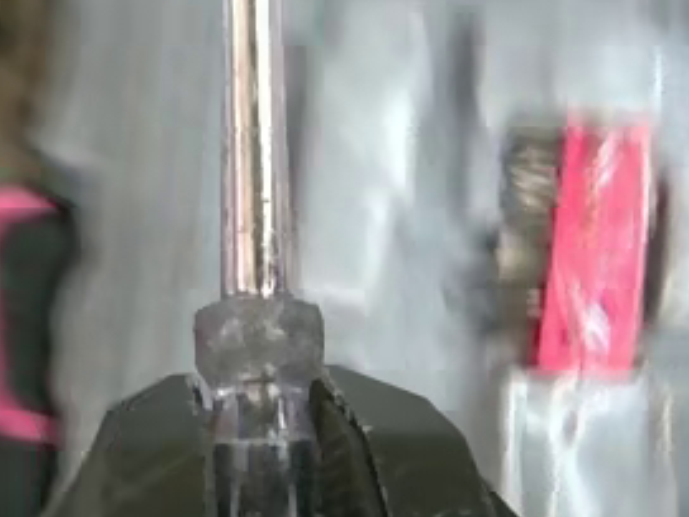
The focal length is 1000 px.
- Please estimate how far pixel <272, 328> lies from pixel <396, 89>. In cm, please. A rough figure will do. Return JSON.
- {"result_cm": 10}
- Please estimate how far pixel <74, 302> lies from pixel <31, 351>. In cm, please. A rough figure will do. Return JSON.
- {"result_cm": 1}
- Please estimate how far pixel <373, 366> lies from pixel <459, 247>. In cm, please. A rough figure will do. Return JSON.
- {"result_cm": 3}
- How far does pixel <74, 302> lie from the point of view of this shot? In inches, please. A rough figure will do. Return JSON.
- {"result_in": 6}
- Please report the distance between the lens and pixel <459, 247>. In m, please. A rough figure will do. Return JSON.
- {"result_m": 0.19}
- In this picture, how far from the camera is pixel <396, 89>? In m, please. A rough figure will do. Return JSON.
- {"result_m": 0.19}
